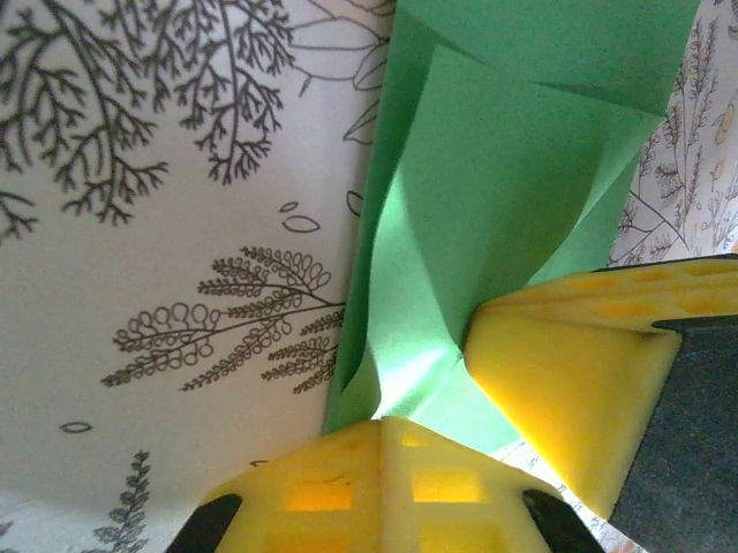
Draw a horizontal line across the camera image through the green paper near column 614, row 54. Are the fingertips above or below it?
The fingertips appear below the green paper near column 614, row 54 in the camera image.
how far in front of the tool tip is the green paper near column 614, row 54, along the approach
4.5 centimeters more.
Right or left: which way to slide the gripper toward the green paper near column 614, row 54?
From what I can see, right.
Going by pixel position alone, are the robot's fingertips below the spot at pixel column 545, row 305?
Yes.
